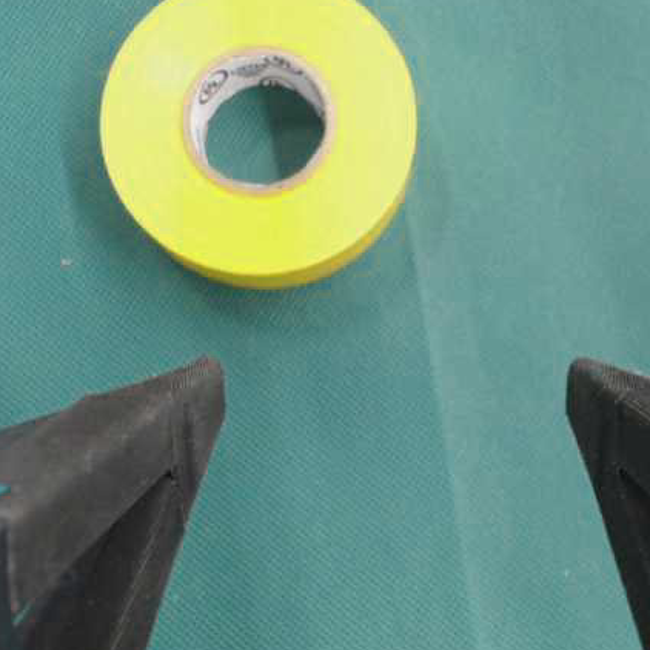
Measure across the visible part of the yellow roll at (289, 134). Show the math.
Physical size ≈ 7.3 cm
Opposite edges: (100, 134), (415, 134)
Size in pixels = 415 - 100 = 315 px
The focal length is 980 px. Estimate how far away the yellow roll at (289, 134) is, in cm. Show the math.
Distance from the camera = focal length × physical size / size in pixels = 980 × 7.3 / 315 = 22.7 cm
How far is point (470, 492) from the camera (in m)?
0.237
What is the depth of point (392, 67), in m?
0.231
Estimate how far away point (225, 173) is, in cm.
24.7
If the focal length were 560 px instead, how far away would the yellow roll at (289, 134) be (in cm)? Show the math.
Distance from the camera = focal length × physical size / size in pixels = 560 × 7.3 / 315 = 13.0 cm
